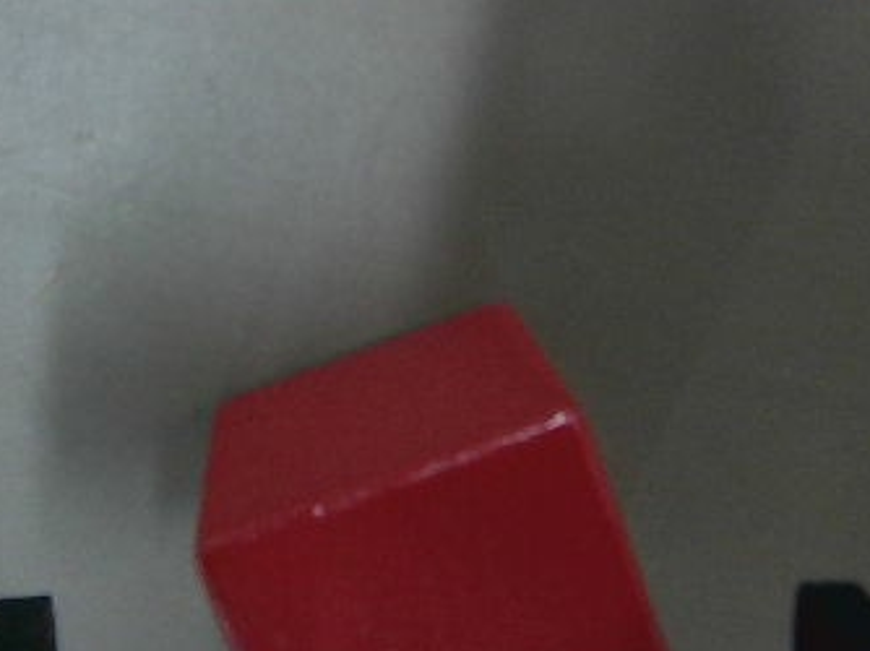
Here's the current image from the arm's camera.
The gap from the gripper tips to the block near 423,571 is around 0.025m.
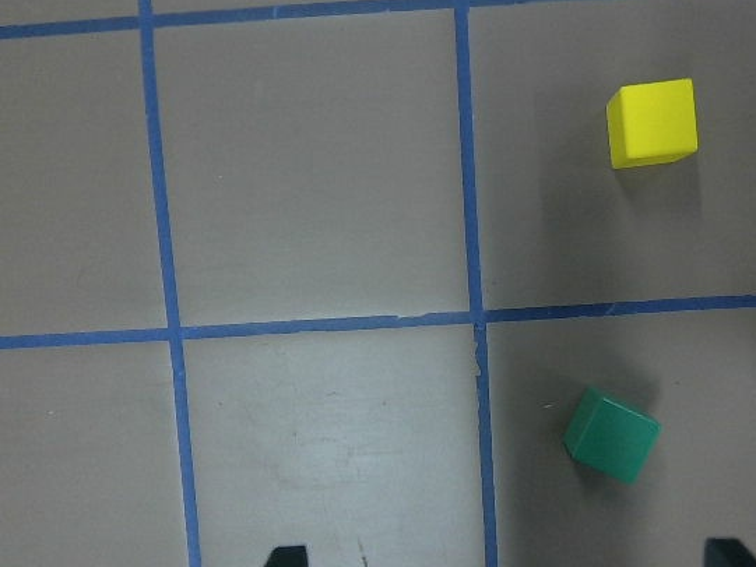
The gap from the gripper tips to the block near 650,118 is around 0.366m.
